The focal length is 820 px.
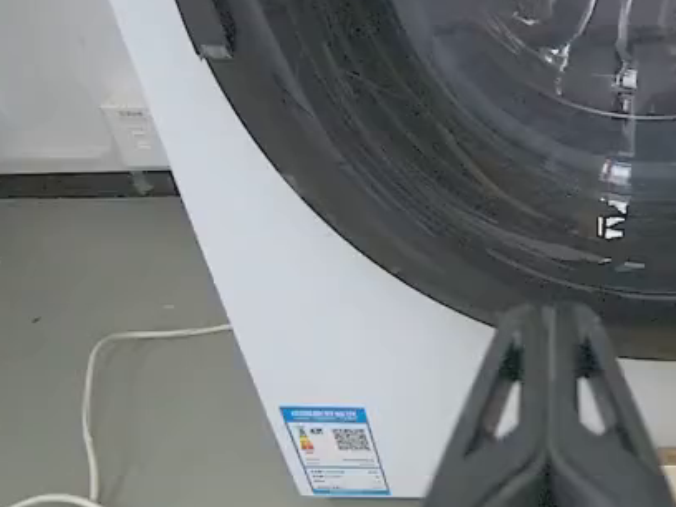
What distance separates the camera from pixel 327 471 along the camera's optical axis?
693 mm

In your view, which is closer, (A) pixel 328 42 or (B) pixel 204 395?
(A) pixel 328 42

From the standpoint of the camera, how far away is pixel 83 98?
1.260m

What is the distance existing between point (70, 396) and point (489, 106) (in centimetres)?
66.4

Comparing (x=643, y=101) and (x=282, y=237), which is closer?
(x=643, y=101)

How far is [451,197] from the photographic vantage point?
46.7 centimetres

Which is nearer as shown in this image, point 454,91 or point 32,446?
point 454,91

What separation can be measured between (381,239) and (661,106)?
0.606 feet

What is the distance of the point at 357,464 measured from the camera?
0.678 meters

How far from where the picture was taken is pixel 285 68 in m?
0.452

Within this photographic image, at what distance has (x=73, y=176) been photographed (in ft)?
4.423

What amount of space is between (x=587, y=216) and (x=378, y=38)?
0.502 feet

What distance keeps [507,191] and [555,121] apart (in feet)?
0.195

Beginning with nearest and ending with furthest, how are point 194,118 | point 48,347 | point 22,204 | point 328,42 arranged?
point 328,42
point 194,118
point 48,347
point 22,204

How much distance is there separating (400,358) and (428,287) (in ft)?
0.360

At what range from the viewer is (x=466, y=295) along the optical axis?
489 mm

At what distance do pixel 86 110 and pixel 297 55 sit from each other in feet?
2.901

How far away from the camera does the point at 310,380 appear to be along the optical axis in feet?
2.072

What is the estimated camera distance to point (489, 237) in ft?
1.534

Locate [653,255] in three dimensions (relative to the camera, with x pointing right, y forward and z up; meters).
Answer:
(0.177, 0.440, -0.001)

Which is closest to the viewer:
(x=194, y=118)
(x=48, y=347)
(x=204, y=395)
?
(x=194, y=118)

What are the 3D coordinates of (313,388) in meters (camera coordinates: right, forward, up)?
(-0.017, 0.635, -0.102)

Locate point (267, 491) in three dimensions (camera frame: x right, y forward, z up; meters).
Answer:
(-0.063, 0.785, -0.220)
